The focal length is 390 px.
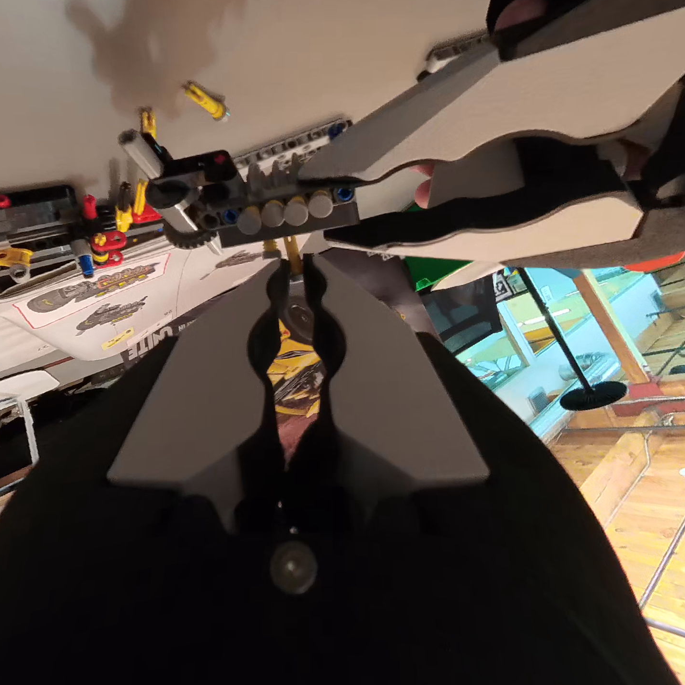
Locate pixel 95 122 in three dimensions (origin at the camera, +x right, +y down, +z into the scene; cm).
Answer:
(-9.5, -8.5, 12.9)

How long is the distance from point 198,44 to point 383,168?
83 millimetres

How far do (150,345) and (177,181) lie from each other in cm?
36.5

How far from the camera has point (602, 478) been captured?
4.426m

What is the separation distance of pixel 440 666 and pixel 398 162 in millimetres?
108

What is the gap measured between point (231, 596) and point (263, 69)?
177 mm

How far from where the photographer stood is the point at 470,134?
105 mm

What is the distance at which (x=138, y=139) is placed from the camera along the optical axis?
10.7 cm

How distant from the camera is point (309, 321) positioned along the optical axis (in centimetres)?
49.7

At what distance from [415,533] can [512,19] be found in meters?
0.129

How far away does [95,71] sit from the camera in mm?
111

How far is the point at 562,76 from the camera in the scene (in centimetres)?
9.4

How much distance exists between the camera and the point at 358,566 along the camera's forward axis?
0.054 meters

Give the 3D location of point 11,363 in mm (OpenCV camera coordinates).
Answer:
(-308, 18, 329)

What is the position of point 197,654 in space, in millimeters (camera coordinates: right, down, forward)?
(-16, 34, 45)

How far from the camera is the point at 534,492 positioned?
6.9cm

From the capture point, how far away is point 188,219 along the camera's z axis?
134 millimetres

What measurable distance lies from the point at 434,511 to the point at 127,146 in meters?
0.125
